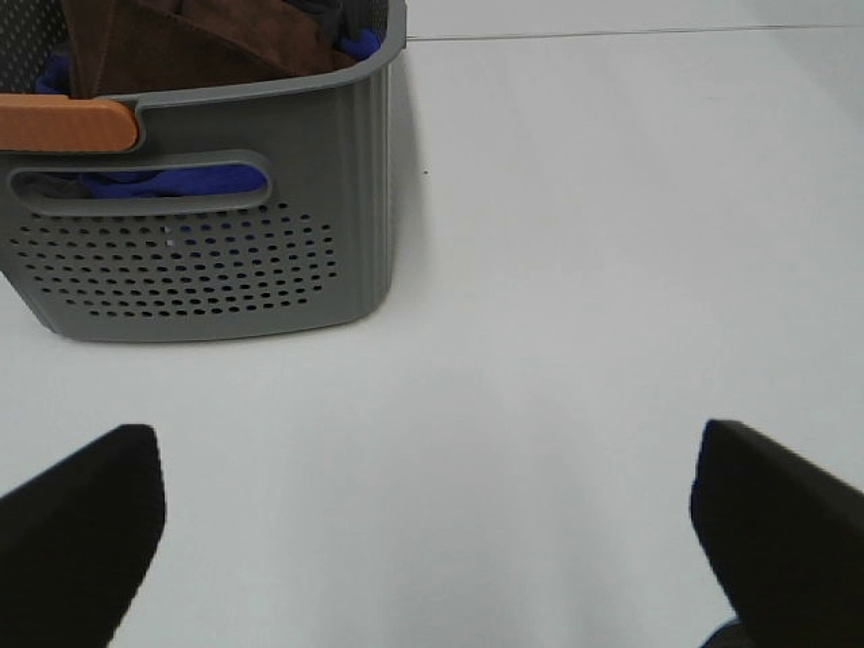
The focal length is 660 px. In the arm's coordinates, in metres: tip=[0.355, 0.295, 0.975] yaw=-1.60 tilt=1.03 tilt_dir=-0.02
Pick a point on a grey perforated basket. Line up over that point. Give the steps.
Grey perforated basket: pixel (204, 258)
Going straight down, the gripper lands: below the picture
Error right in the picture ≈ -0.122 m
Error up in the picture ≈ 0.194 m
Picture right, in the arm's axes = (cos(yaw), sin(yaw)) = (cos(-1.60), sin(-1.60)) = (-0.029, -1.000)
Picture up, in the arm's axes = (-sin(yaw), cos(yaw)) = (1.000, -0.029)
Move = error right × picture right + error up × picture up = -0.122 × (-0.029, -1.000) + 0.194 × (1.000, -0.029) = (0.198, 0.116) m
New position = tip + move = (0.355, 0.295) + (0.198, 0.116) = (0.553, 0.411) m
Distance to move = √(0.198² + 0.116²) = 0.229 m
Lined up before moving (within 0.02 m)? 0.229 ≥ 0.02, so no
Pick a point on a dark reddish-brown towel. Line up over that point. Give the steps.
Dark reddish-brown towel: pixel (204, 41)
Going straight down, the gripper lands: below the picture
Error right in the picture ≈ -0.143 m
Error up in the picture ≈ 0.347 m
Picture right, in the arm's axes = (cos(yaw), sin(yaw)) = (cos(-1.60), sin(-1.60)) = (-0.029, -1.000)
Picture up, in the arm's axes = (-sin(yaw), cos(yaw)) = (1.000, -0.029)
Move = error right × picture right + error up × picture up = -0.143 × (-0.029, -1.000) + 0.347 × (1.000, -0.029) = (0.351, 0.133) m
New position = tip + move = (0.355, 0.295) + (0.351, 0.133) = (0.706, 0.428) m
Distance to move = √(0.351² + 0.133²) = 0.375 m
Lined up before moving (within 0.02 m)? 0.375 ≥ 0.02, so no
